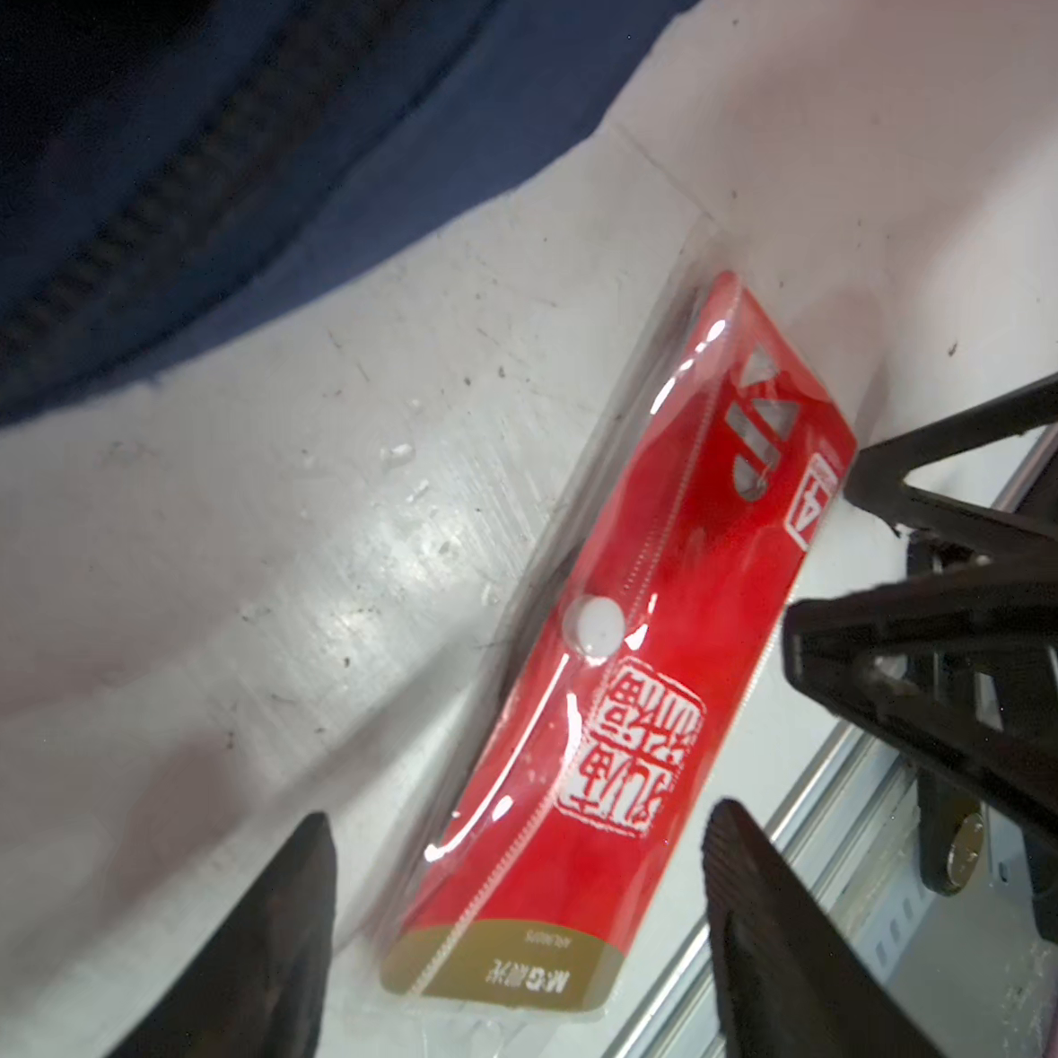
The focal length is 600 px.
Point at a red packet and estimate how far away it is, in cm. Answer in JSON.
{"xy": [551, 850], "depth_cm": 13.3}
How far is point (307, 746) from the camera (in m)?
0.109
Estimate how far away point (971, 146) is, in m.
0.194
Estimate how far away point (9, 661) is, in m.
0.084
